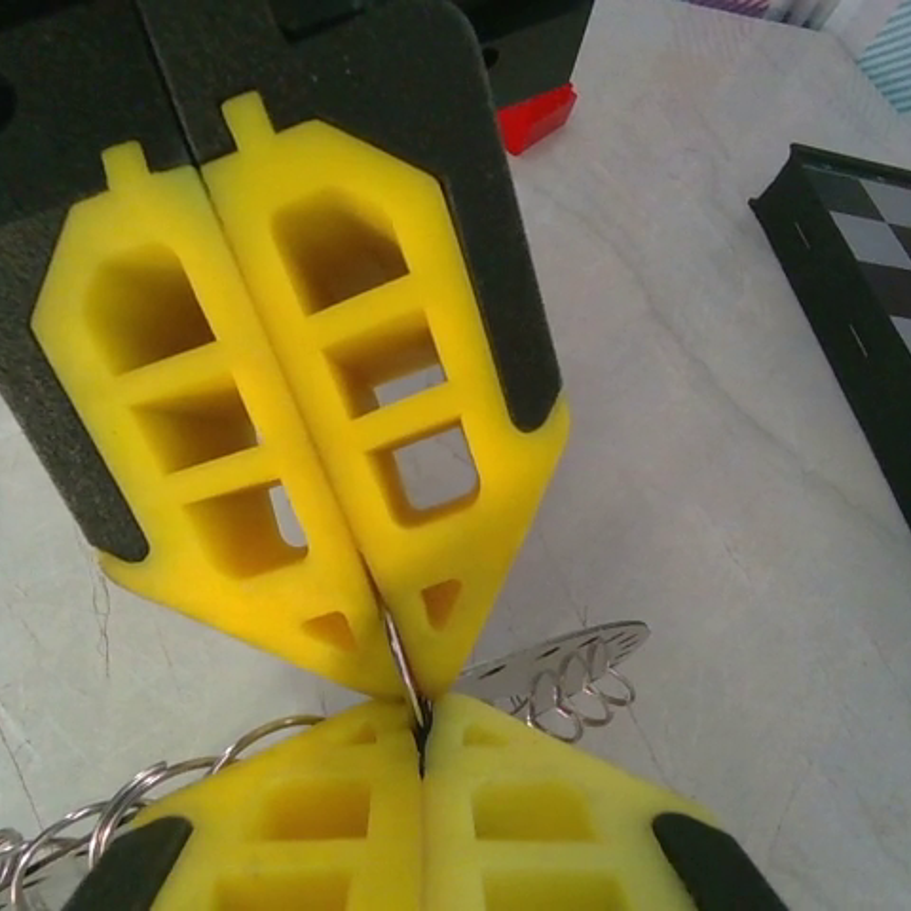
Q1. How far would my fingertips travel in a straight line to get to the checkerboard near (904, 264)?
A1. 42.2 cm

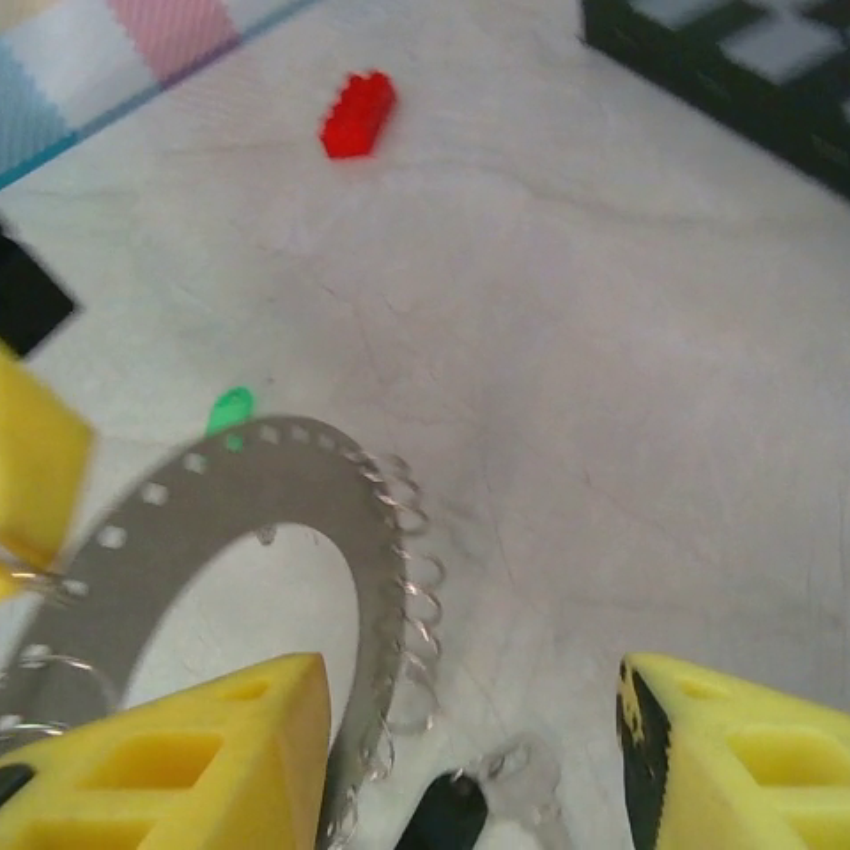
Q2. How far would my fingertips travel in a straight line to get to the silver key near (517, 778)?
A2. 15.0 cm

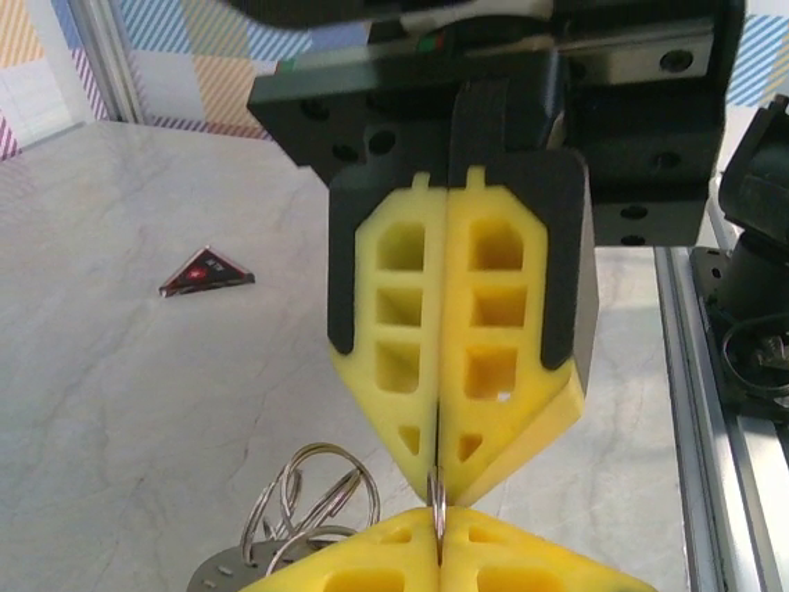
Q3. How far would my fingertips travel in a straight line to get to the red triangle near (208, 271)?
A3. 39.4 cm

